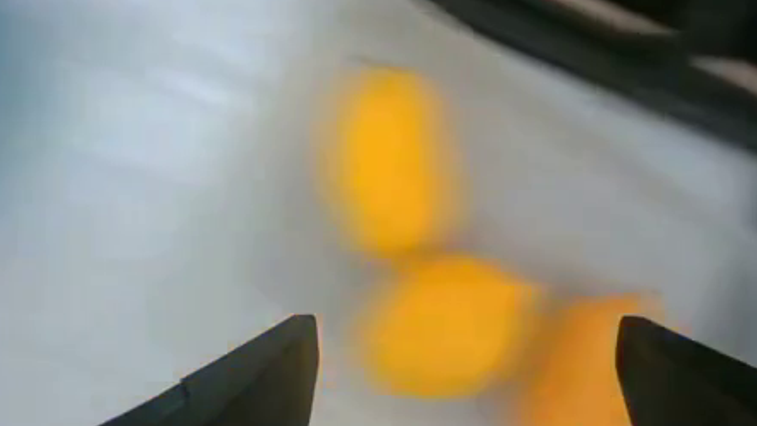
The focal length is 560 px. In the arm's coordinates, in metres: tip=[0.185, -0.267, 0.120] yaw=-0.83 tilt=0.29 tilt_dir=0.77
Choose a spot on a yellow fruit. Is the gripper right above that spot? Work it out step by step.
Yellow fruit: at (443, 329)
Spot straight below the gripper: (450, 274)
Gap right in the image ≈ -0.003 m
Gap up in the image ≈ -0.019 m
Image right, in the arm's axes = (cos(yaw), sin(yaw)) = (cos(-0.83), sin(-0.83)) = (0.675, -0.738)
Image up, in the arm's axes = (-sin(yaw), cos(yaw)) = (0.738, 0.675)
Move = gap right × image right + gap up × image up = -0.003 × (0.675, -0.738) + (-0.019) × (0.738, 0.675) = (-0.016, -0.011) m
Target = tip + move = (0.185, -0.267) + (-0.016, -0.011) = (0.169, -0.278) m
Distance to move = √((-0.016)² + (-0.011)²) = 0.019 m
Lined up (within 0.02 m)? 0.019 < 0.02, so yes
